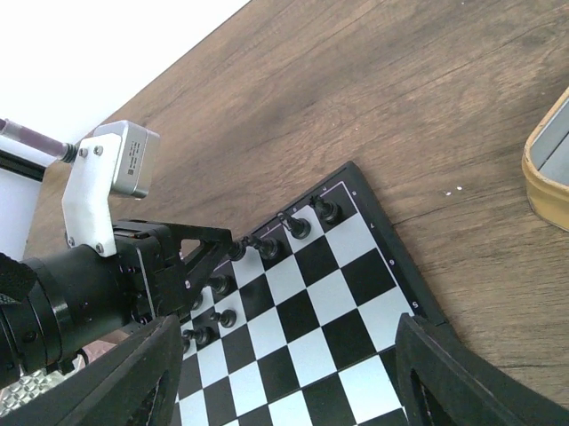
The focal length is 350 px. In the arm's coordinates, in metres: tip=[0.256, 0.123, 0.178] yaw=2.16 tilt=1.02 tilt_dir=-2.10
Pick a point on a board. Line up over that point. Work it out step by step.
Board: pixel (305, 357)
Going straight down, the gripper lands at: (441, 359)
Offset right in the picture ~ -0.089 m
Offset up in the picture ~ 0.003 m
Picture right, in the arm's axes = (cos(yaw), sin(yaw)) = (cos(2.16), sin(2.16)) = (-0.556, 0.831)
Picture up, in the arm's axes = (-sin(yaw), cos(yaw)) = (-0.831, -0.556)
Move = offset right * picture right + offset up * picture up = -0.089 * (-0.556, 0.831) + 0.003 * (-0.831, -0.556) = (0.047, -0.076) m
Goal = tip + move = (0.256, 0.123) + (0.047, -0.076) = (0.303, 0.047) m
Length of the move = sqrt(0.047**2 + (-0.076)**2) = 0.089 m
Lined up to begin with (within 0.02 m)? 0.089 >= 0.02, so no
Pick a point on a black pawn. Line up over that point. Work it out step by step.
Black pawn: pixel (299, 226)
Going straight down, the gripper lands at: (441, 359)
Offset right in the picture ~ -0.083 m
Offset up in the picture ~ 0.099 m
Picture right, in the arm's axes = (cos(yaw), sin(yaw)) = (cos(2.16), sin(2.16)) = (-0.556, 0.831)
Picture up, in the arm's axes = (-sin(yaw), cos(yaw)) = (-0.831, -0.556)
Move = offset right * picture right + offset up * picture up = -0.083 * (-0.556, 0.831) + 0.099 * (-0.831, -0.556) = (-0.036, -0.124) m
Goal = tip + move = (0.256, 0.123) + (-0.036, -0.124) = (0.220, -0.001) m
Length of the move = sqrt((-0.036)**2 + (-0.124)**2) = 0.129 m
Lined up to begin with (within 0.02 m)? 0.129 >= 0.02, so no
